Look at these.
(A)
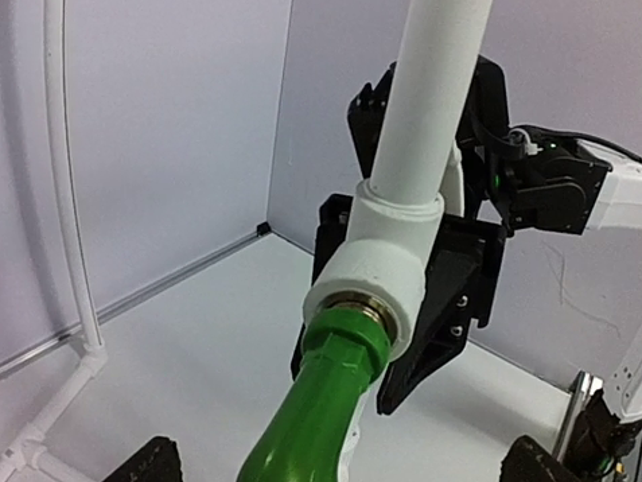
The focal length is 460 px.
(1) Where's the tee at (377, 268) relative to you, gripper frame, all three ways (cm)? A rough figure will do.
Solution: Right 1 centimeter / up 1 centimeter / forward 7 centimeters.
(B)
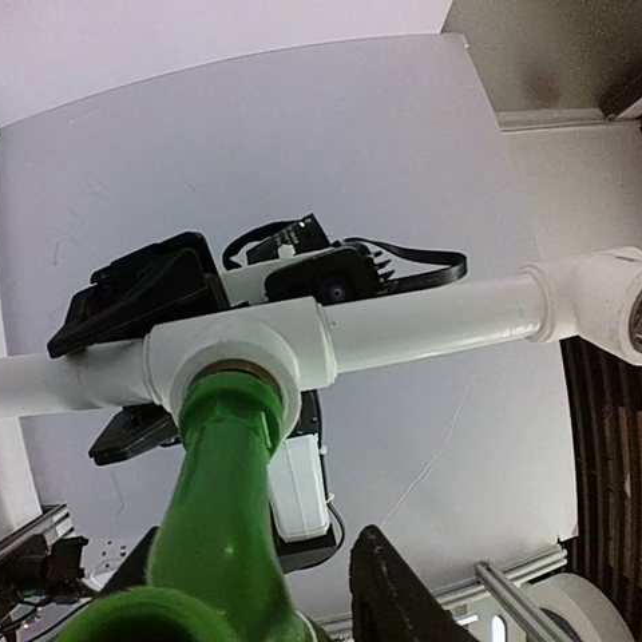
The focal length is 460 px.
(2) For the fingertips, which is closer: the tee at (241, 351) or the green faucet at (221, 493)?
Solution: The green faucet.
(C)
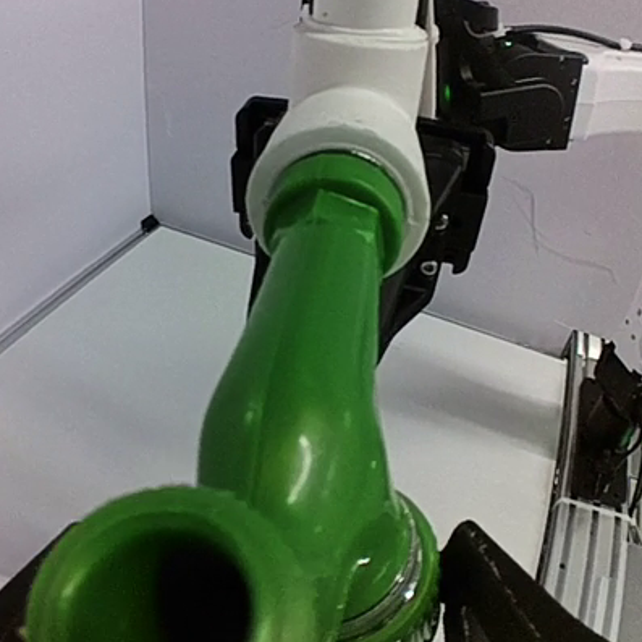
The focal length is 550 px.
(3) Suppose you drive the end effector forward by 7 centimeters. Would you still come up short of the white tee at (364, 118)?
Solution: Nope.
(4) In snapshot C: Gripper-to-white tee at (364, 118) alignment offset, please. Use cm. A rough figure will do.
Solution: Right 2 centimeters / up 7 centimeters.
